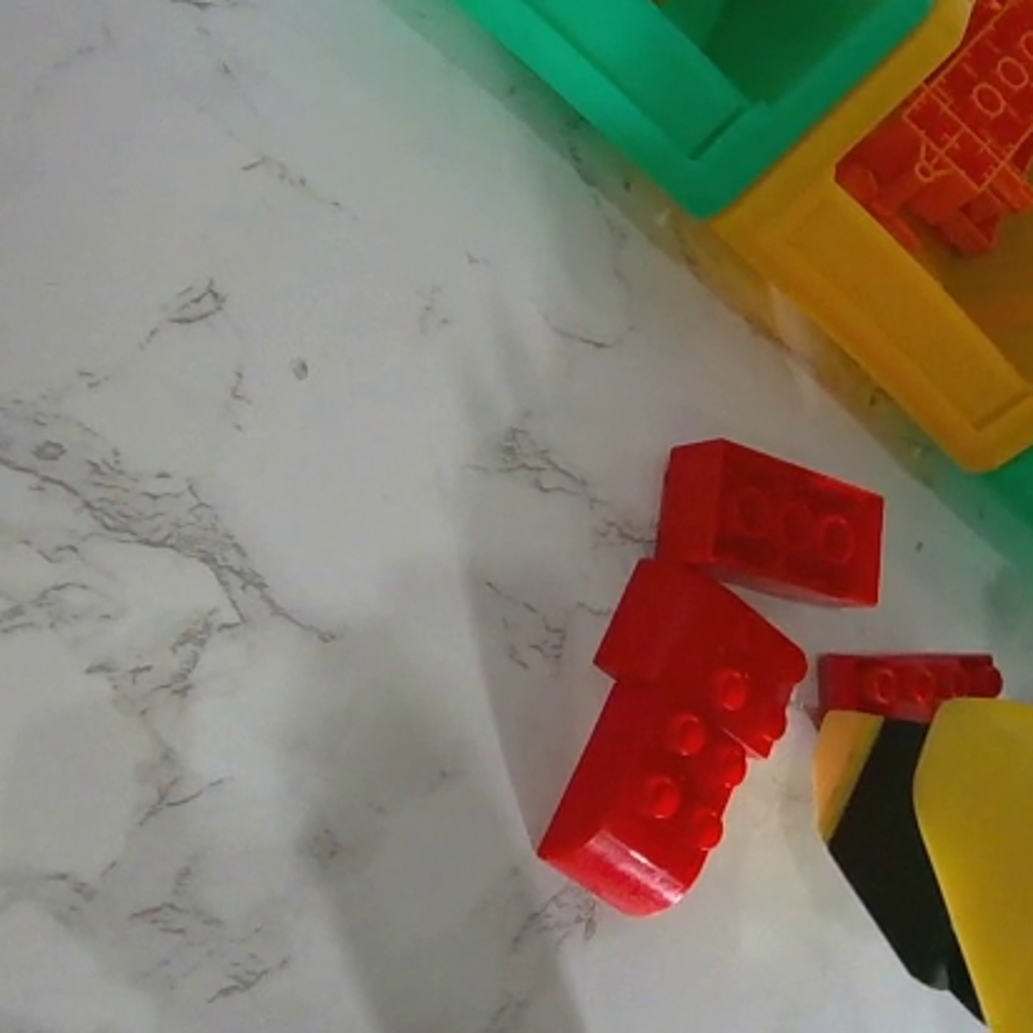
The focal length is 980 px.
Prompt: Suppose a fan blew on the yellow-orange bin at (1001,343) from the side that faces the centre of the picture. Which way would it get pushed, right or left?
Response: right

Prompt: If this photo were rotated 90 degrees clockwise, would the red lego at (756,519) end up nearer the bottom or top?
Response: bottom

